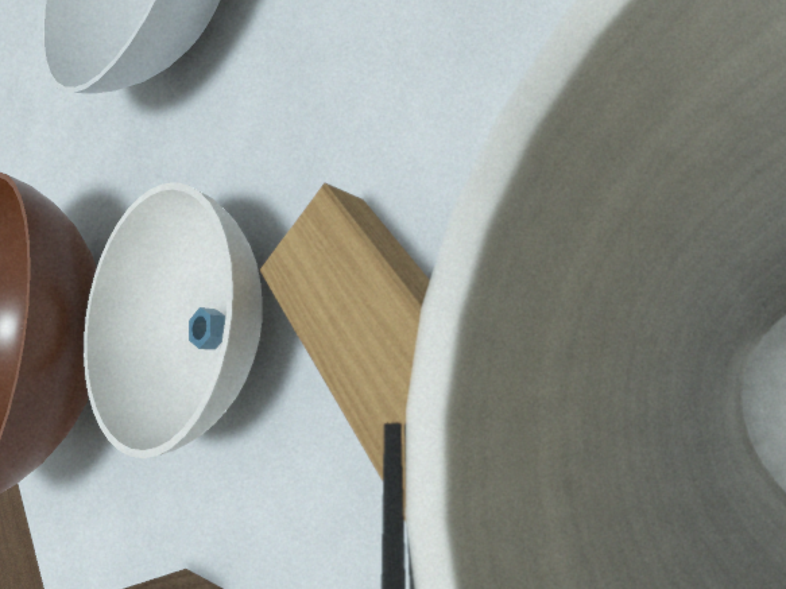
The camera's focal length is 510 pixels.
Query: To grab the block at (353, 310), do I steer left or right?
Result: left
Query: Before grasping the bowl at (154, 313), should you move the gripper right? (Y/N)
Result: N.
Query: offset fingertips→the point at (270, 28), gripper frame, all three axes
(Unit: centimeters) Round it.
Result: 6 left, 8 up, 18 forward
Query: Is the nut on the left or right of the gripper as seen in the photo?
Result: left
Query: Quick one: is the point at (349, 465) leftward of the tool tip? (Y/N)
Result: Y.
Query: vertical distance from gripper axis to the point at (247, 542) (end-effector frame)? (Unit: centimeters) Round it.
Result: 9 down
Query: distance camera the nut
(Unit: centimeters) Round it. Number only.
Result: 22
Query: Left or right of the gripper: the point at (247, 542)?
Result: left
